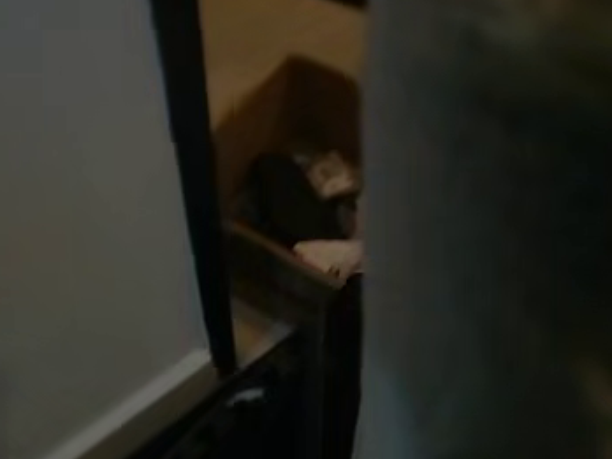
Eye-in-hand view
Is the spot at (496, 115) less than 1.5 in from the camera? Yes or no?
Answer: No.
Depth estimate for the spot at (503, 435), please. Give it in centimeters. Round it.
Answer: The depth is 7 cm.
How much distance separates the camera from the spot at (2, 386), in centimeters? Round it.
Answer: Close to 61 cm.
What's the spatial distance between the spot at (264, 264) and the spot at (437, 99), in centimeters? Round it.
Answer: Roughly 78 cm.
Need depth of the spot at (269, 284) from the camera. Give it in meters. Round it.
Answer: I'd say 0.88 m.
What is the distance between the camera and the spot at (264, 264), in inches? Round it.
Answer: It's roughly 33 in from the lens.
